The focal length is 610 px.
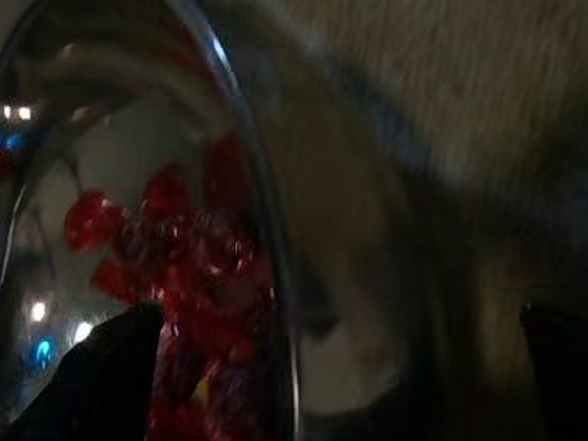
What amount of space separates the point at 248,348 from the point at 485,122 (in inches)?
3.05

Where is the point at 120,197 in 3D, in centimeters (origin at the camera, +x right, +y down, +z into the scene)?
(-5.3, -0.7, 19.1)

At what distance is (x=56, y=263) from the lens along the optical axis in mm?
218

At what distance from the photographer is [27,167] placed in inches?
8.70

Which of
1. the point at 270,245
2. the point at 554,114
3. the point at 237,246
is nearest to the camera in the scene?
the point at 270,245

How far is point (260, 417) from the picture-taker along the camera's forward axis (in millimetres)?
146

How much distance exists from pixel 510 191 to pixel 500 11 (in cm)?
3.9

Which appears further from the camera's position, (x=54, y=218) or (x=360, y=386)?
(x=54, y=218)

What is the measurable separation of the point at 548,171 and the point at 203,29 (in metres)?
0.07

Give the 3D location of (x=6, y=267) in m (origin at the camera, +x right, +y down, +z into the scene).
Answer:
(-0.106, 0.018, 0.227)

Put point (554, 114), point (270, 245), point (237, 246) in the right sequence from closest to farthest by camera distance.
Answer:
point (270, 245) < point (554, 114) < point (237, 246)

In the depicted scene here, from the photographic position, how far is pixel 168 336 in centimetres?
17.4

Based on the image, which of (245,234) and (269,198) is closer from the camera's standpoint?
(269,198)

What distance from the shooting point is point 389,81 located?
15.4 centimetres

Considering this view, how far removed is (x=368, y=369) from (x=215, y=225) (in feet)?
0.31

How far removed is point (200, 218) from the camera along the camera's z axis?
17.4cm

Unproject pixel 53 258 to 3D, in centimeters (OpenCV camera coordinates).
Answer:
(-8.6, 1.4, 21.9)

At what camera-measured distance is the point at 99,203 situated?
198 millimetres

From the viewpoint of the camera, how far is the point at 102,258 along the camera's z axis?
0.20 m

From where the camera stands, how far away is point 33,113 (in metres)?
0.20

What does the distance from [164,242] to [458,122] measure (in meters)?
0.09

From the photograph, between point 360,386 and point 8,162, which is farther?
point 8,162

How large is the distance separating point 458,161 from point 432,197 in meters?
0.01
